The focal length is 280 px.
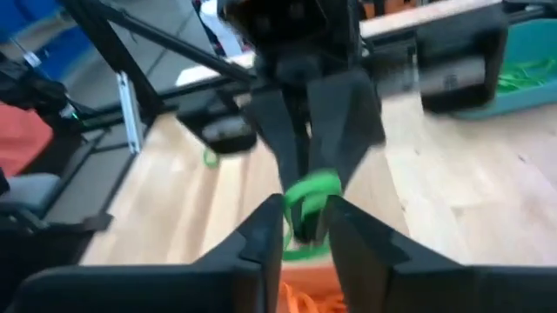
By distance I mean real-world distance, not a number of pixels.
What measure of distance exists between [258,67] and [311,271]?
0.531 feet

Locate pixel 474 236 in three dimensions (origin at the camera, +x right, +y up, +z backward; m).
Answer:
(0.182, -0.074, -0.260)

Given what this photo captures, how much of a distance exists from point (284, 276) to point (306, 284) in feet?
0.068

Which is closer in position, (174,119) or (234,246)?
(234,246)

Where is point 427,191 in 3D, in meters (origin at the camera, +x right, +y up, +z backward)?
(0.161, -0.037, -0.305)

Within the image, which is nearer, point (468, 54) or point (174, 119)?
point (468, 54)

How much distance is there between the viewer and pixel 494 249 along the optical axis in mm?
248

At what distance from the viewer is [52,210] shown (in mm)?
1888

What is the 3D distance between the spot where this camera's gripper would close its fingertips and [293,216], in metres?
0.020

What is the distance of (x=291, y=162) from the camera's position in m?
0.142

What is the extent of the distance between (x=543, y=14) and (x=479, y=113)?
0.811 ft

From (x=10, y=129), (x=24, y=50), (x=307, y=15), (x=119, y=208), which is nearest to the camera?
(x=307, y=15)

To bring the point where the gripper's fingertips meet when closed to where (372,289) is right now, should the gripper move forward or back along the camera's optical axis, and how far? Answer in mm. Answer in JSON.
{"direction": "back", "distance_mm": 43}

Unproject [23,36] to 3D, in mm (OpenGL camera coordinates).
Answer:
(-2627, 1247, -2867)

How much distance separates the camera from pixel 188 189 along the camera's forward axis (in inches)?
16.41

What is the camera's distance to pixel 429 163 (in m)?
0.328

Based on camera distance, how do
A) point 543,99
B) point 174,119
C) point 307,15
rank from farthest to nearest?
point 174,119 → point 543,99 → point 307,15

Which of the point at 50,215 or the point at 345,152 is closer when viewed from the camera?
the point at 345,152

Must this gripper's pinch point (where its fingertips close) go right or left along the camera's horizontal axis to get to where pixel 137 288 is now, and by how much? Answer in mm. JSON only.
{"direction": "left", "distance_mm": 28}

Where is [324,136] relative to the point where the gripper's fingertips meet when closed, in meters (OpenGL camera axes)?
(0.011, 0.029, -0.029)

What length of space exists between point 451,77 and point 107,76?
12.299 ft

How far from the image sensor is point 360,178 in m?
0.343

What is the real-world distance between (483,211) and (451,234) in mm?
41

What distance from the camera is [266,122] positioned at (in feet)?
0.512

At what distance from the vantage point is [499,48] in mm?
124

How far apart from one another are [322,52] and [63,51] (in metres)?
4.033

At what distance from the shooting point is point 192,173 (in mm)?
441
